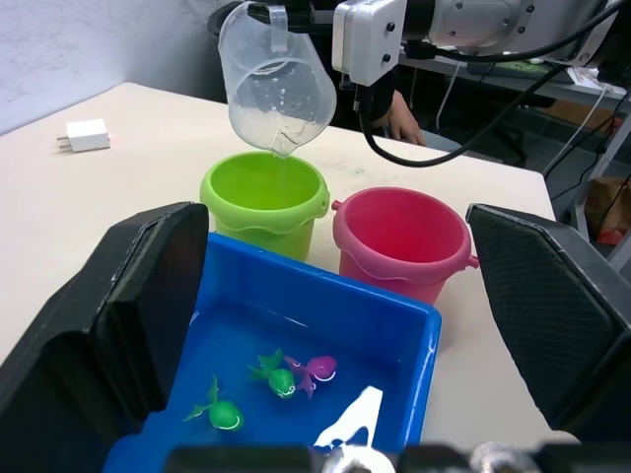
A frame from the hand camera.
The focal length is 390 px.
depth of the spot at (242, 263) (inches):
11.3
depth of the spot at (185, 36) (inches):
35.4
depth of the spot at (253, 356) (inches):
11.2
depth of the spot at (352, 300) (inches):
10.4
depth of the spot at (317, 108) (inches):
13.0
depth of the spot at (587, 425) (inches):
2.5
